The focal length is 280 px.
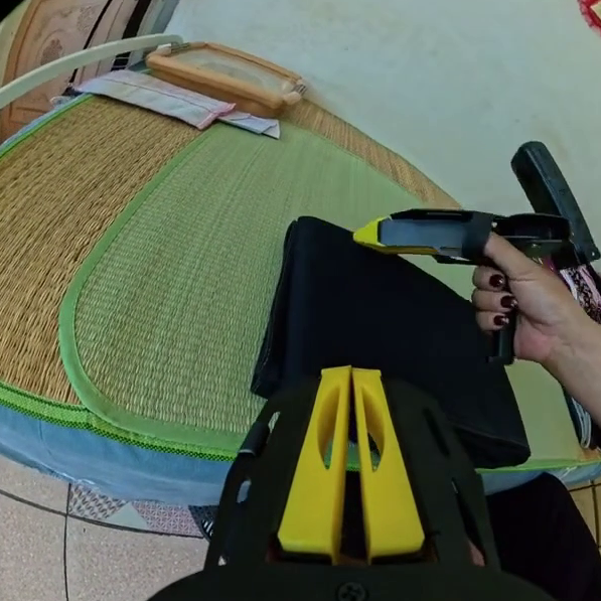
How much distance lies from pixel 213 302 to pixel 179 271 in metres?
0.060

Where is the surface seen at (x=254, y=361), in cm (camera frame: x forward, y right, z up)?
(30.9, -5.2, -6.5)

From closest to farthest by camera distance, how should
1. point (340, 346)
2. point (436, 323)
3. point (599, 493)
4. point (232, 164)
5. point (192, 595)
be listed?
point (192, 595)
point (340, 346)
point (436, 323)
point (232, 164)
point (599, 493)

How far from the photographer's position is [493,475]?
367mm

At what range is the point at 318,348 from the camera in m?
0.279

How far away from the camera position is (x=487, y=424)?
1.076 feet

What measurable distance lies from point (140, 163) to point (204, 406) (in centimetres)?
42.4

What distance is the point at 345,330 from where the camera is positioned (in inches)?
12.25

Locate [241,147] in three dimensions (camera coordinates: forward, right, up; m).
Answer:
(0.591, -0.136, 0.335)

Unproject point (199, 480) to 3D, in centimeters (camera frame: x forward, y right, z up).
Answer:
(24.8, -11.4, -17.6)

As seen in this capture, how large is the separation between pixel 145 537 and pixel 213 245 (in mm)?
784

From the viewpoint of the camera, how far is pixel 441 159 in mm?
1117

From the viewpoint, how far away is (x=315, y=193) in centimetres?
59.9

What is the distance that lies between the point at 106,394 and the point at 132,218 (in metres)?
0.236

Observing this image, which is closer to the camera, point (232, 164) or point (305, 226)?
point (305, 226)

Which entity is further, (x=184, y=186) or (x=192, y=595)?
(x=184, y=186)

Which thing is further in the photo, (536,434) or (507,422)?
(536,434)

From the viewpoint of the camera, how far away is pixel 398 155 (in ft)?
3.783

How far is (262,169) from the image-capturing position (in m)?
0.569

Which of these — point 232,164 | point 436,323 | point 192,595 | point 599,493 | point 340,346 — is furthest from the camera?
point 599,493

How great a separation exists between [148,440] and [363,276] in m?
0.317

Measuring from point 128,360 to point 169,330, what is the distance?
0.176ft

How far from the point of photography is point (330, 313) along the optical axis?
316mm
